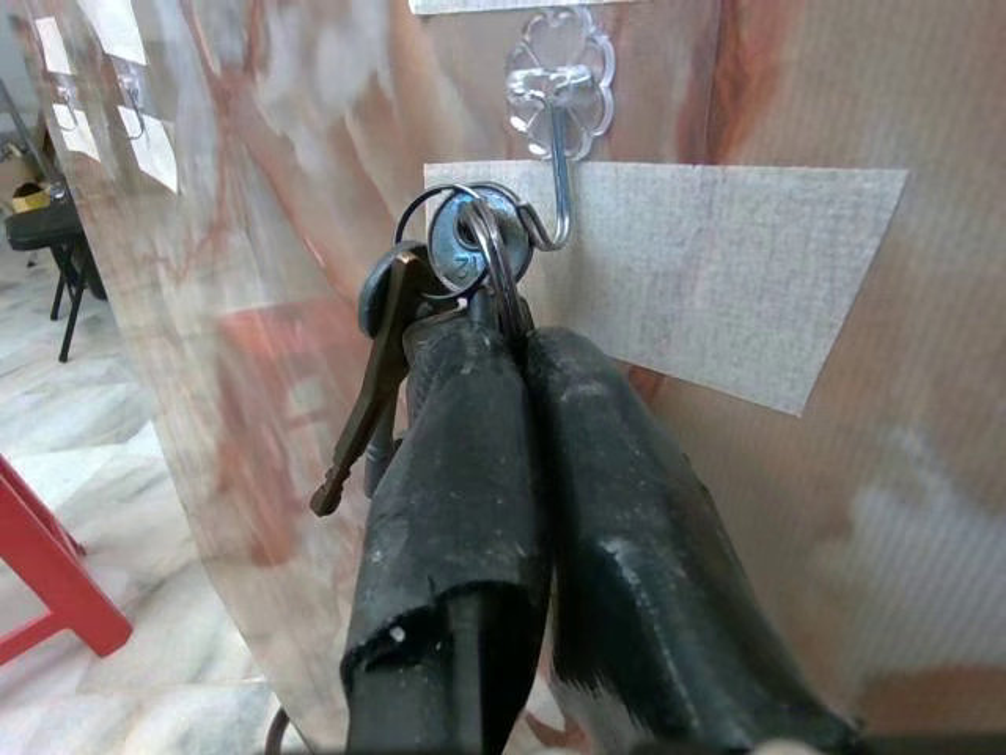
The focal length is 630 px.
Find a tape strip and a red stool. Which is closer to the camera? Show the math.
Tape strip: at (714, 276), depth ~ 9.4 cm
Red stool: at (40, 549), depth ~ 95.4 cm
Compare the depths: 9.4 < 95.4
Closer to the camera: tape strip
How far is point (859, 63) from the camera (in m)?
0.07
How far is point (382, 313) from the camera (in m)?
0.12
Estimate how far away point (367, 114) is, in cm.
15.3
